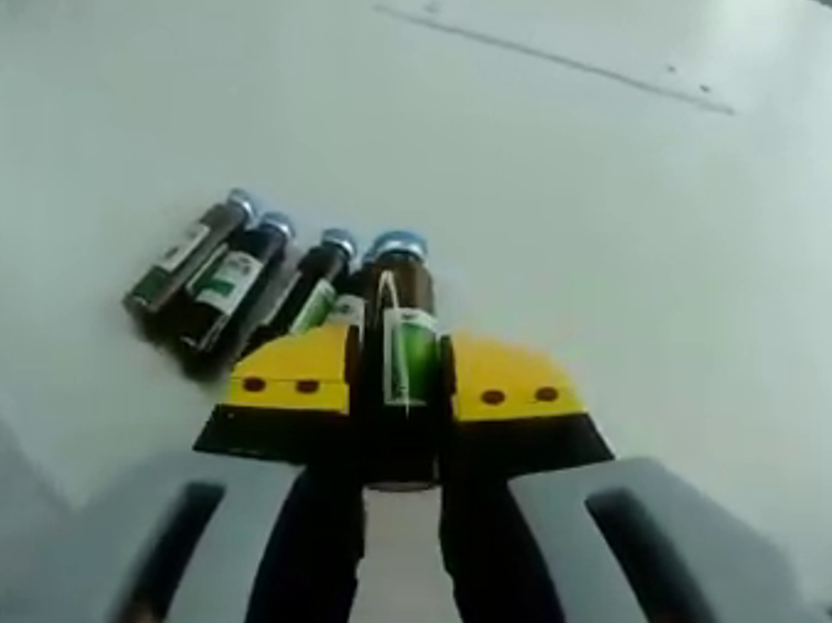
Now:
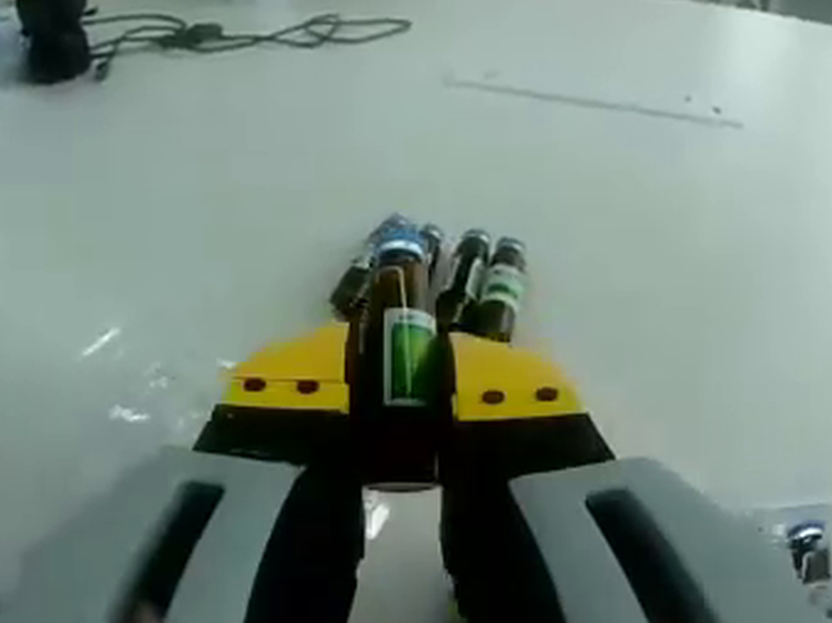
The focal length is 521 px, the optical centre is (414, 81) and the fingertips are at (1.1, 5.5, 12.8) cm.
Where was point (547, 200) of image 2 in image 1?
[493, 163]
